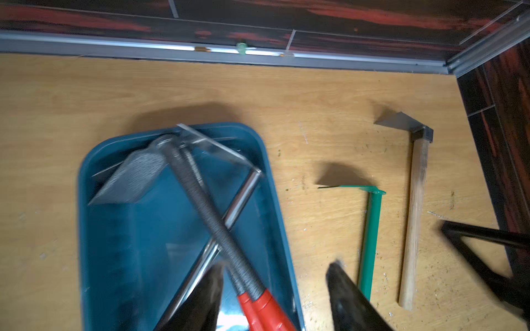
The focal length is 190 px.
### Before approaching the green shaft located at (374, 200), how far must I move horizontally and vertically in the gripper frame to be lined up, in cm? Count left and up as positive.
-20.7, -13.5

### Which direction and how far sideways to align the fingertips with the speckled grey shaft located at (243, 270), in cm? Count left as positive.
+3.2

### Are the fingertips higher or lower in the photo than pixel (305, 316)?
higher

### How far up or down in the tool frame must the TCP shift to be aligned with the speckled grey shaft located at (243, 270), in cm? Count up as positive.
-12.3

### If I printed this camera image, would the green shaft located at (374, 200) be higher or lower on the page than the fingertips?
higher

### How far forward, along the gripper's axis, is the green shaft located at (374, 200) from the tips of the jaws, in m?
0.238

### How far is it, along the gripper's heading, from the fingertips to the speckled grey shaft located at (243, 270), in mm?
88

